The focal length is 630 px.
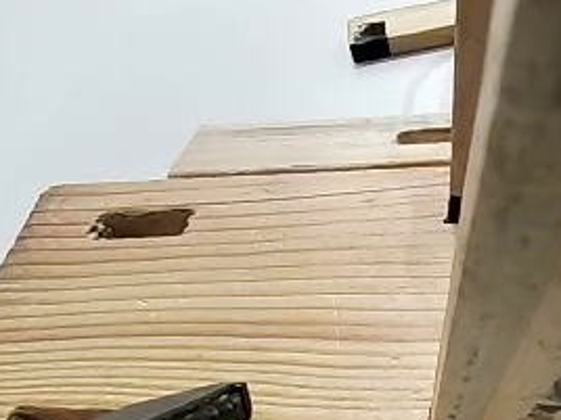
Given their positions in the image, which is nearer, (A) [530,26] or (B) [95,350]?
(A) [530,26]

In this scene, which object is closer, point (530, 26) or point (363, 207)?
point (530, 26)

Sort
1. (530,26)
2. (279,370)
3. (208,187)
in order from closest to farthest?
1. (530,26)
2. (279,370)
3. (208,187)

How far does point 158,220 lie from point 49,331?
2.23 inches

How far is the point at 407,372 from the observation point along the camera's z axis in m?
0.174

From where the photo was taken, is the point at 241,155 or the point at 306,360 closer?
the point at 306,360

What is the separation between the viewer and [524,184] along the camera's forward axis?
0.194 ft

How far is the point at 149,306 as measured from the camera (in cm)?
22.0

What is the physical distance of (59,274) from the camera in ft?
0.796

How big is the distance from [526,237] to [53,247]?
218mm

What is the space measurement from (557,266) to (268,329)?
0.469ft

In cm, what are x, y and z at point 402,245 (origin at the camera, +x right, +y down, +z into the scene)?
(4.0, 1.1, 21.1)

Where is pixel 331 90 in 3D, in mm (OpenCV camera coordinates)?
(26, -57, 333)

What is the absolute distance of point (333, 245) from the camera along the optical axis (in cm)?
21.9

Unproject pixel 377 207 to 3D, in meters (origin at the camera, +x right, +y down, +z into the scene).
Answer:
(0.034, -0.001, 0.229)

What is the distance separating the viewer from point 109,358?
207 mm

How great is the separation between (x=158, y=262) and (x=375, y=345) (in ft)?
0.285

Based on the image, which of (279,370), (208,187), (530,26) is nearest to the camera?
(530,26)

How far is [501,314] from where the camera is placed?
0.077 m

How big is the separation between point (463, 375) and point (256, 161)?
180mm

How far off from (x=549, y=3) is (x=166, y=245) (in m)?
0.202

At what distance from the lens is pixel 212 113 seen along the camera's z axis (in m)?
0.348

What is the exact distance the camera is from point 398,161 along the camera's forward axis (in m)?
0.246
